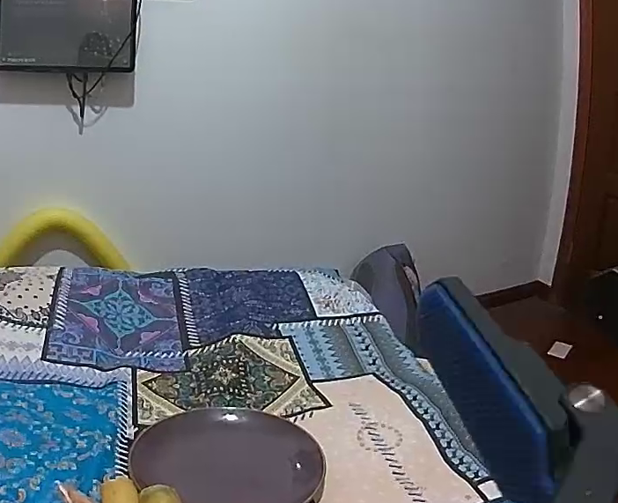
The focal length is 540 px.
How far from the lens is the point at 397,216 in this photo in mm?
1966

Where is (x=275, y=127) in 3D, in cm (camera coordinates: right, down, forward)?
(-10.3, -38.4, 165.0)

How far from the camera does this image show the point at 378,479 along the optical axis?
538 mm

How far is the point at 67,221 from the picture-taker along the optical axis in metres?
1.442

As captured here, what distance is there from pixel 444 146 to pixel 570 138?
2.376 feet

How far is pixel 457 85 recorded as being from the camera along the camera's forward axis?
6.277ft

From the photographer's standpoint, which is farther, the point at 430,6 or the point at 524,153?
the point at 524,153

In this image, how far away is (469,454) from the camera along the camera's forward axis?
58.3 cm

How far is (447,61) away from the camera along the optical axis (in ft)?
6.107

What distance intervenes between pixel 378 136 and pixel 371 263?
1.407 feet

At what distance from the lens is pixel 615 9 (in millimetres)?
1845

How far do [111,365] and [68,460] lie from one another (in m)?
0.213

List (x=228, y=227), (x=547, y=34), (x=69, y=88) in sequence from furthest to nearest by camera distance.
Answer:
(x=547, y=34)
(x=228, y=227)
(x=69, y=88)

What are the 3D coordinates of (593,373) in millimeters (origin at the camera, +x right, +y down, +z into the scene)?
(1086, 511, 1822)

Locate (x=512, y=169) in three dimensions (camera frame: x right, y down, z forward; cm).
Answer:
(87.3, -30.2, 217.2)

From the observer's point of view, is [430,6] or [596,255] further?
[596,255]

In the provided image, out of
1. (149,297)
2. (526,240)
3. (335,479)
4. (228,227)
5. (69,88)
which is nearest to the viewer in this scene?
(335,479)

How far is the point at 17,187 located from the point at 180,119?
1.715ft

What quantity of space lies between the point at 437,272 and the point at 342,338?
1.399m

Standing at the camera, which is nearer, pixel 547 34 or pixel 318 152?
pixel 318 152

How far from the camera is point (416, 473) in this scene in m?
0.547

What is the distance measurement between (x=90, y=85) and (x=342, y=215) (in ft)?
3.075

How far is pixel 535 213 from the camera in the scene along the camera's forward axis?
7.638 feet
